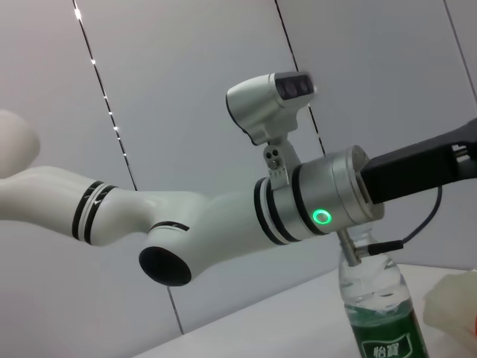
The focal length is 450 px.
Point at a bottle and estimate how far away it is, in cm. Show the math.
Pixel: (373, 287)
Opposite edges: (348, 316), (410, 298)
Span in the image = √((410 − 348)² + (316 − 298)²) = 65 px
Actual span ≈ 5.7 cm
Distance = focal length × actual span ÷ span in the image = 450 × 5.7 ÷ 65 = 39.5 cm
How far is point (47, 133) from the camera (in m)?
0.836
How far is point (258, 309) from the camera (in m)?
0.852
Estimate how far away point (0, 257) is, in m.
0.794
